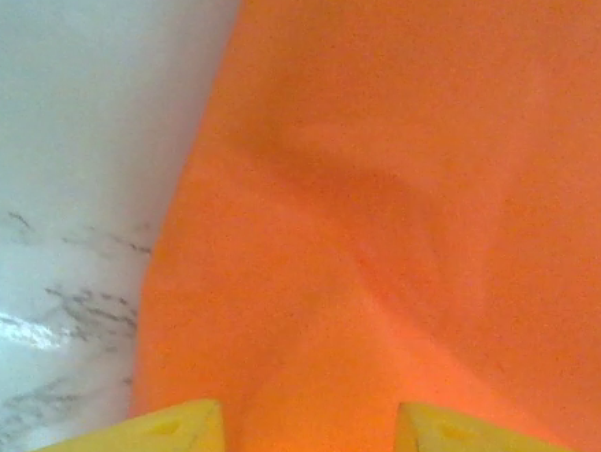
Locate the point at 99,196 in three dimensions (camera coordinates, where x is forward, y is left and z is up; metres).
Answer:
(0.114, 0.043, 0.006)

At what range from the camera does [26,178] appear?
0.344ft

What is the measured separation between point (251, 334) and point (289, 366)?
1.3cm

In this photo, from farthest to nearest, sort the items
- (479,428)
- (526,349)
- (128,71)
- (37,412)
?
(526,349), (37,412), (128,71), (479,428)

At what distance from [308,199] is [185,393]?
0.058 metres

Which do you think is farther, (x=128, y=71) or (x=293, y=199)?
(x=293, y=199)

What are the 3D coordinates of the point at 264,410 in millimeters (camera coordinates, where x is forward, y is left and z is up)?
(138, 9, -49)

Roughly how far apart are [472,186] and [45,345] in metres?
0.113

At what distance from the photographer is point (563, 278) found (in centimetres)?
15.9

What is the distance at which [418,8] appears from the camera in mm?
119

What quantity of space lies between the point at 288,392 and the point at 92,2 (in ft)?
0.323

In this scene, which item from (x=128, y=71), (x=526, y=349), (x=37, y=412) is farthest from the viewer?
(x=526, y=349)

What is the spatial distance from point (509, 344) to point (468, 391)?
19mm

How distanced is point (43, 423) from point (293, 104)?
10.0 cm

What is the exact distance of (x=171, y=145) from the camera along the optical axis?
0.389ft

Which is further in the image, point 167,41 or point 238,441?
point 238,441

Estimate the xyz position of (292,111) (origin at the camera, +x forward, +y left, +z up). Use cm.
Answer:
(12.2, 0.2, 2.5)

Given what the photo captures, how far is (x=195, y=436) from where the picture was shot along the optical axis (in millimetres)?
75

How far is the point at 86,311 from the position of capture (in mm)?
125

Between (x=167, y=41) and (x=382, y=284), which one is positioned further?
(x=382, y=284)

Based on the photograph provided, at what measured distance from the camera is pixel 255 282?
0.432 feet

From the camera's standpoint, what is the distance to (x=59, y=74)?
0.329 feet

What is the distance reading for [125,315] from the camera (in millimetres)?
131
